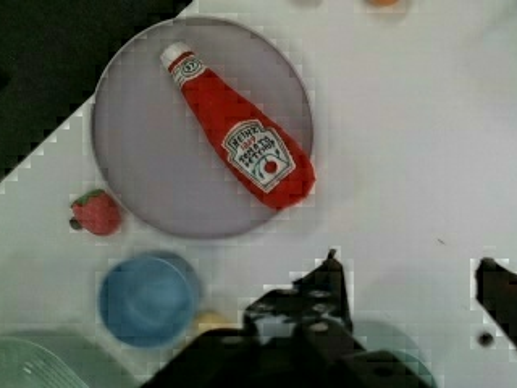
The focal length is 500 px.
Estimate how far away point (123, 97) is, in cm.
54.6
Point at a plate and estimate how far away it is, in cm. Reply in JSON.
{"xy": [152, 146], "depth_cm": 55.3}
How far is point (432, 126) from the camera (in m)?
0.579
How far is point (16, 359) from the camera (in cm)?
52.6
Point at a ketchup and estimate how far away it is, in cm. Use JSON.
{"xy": [244, 141], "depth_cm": 49.5}
